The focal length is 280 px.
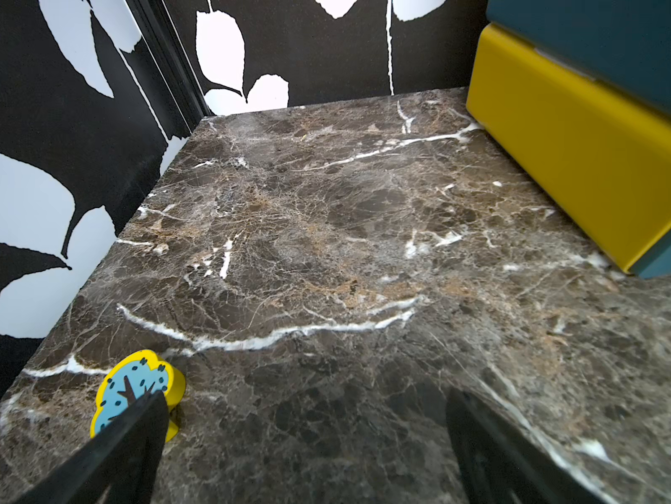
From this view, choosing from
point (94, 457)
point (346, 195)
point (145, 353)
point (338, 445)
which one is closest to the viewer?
point (94, 457)

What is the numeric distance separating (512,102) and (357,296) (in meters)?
0.197

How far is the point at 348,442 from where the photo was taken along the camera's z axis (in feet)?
0.487

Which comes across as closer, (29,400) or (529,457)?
(529,457)

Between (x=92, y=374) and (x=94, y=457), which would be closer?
(x=94, y=457)

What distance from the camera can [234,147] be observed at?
0.342m

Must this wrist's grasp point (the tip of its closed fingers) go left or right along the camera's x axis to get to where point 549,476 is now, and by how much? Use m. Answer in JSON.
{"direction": "right", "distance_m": 0.055}

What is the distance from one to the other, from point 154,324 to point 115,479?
0.532 feet

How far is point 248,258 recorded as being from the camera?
23.1cm

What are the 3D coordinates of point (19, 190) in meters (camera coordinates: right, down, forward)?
(-0.267, -0.049, 0.212)

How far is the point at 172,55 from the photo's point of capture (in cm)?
36.0

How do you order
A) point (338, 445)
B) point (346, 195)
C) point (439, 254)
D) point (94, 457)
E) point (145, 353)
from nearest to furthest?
point (94, 457) → point (338, 445) → point (145, 353) → point (439, 254) → point (346, 195)

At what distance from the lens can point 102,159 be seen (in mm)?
283

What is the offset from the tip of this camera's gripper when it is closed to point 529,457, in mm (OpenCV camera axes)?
(54, -3, -24)

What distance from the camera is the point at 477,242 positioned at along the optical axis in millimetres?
215

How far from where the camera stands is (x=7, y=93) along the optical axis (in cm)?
20.3

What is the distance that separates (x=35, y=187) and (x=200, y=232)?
0.475 ft

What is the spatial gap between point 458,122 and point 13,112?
1.342ft

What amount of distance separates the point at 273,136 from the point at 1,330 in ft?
1.000

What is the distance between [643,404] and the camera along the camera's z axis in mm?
149

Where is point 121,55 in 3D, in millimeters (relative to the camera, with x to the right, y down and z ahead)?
(-251, -216, 303)

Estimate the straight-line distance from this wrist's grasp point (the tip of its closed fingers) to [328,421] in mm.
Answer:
70

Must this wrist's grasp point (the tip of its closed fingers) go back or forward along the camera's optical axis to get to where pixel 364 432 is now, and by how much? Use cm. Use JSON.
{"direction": "forward", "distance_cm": 5.4}

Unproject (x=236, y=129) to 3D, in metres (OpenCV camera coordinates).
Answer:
(-0.135, -0.155, 0.367)

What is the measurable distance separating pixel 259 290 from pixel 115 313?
0.392 feet

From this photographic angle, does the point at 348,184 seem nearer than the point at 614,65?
No

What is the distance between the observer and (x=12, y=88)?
0.206 metres
